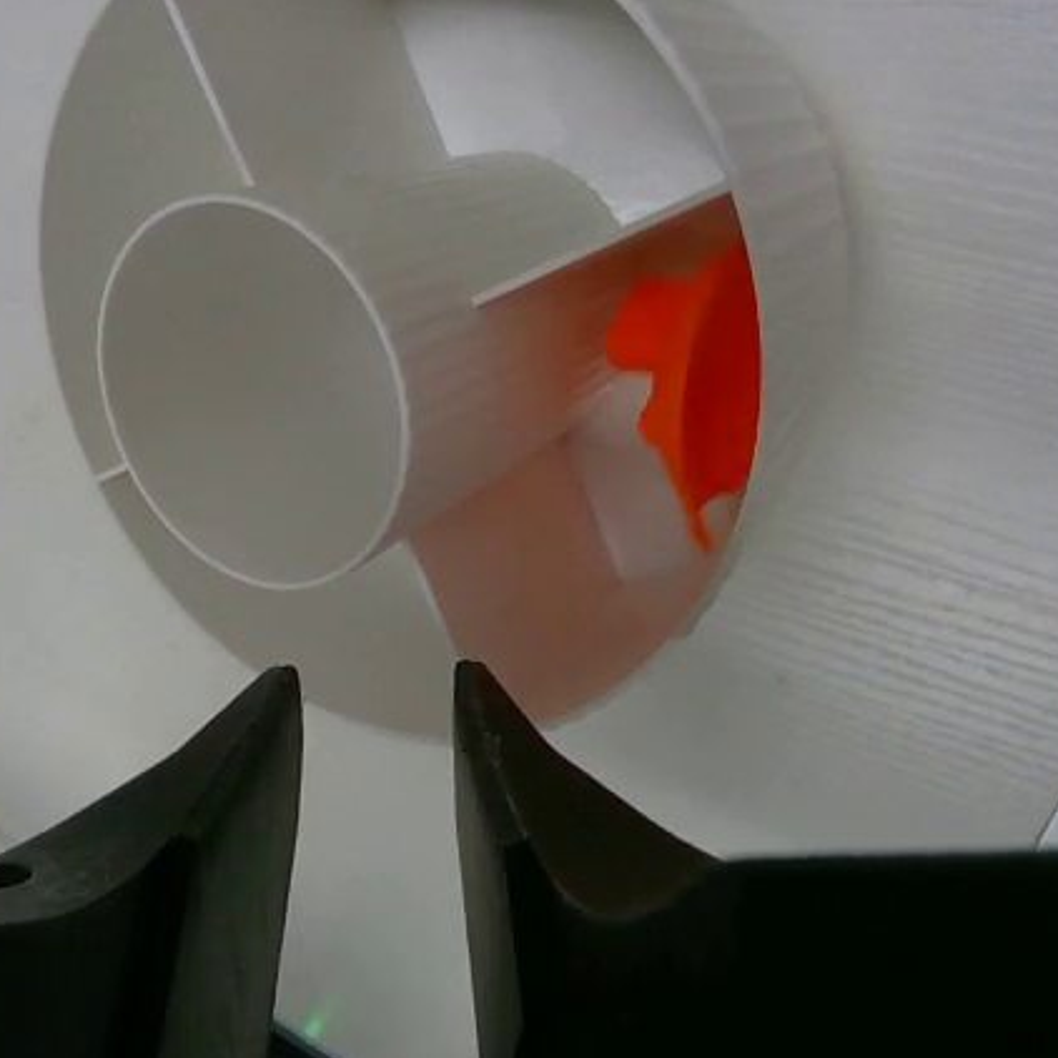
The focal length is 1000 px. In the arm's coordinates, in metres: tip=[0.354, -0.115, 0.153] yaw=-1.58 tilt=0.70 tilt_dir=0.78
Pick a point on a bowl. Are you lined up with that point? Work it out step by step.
Bowl: pixel (806, 189)
Where the gripper would land, going straight down: (617, 489)
Offset right in the picture ~ 0.035 m
Offset up in the picture ~ 0.066 m
Picture right, in the arm's axes = (cos(yaw), sin(yaw)) = (cos(-1.58), sin(-1.58)) = (-0.009, -1.000)
Picture up, in the arm's axes = (-sin(yaw), cos(yaw)) = (1.000, -0.009)
Move = offset right * picture right + offset up * picture up = 0.035 * (-0.009, -1.000) + 0.066 * (1.000, -0.009) = (0.066, -0.036) m
Goal = tip + move = (0.354, -0.115) + (0.066, -0.036) = (0.420, -0.151) m
Distance to move = sqrt(0.066**2 + (-0.036)**2) = 0.075 m
Lined up (within 0.02 m)? 0.075 >= 0.02, so no
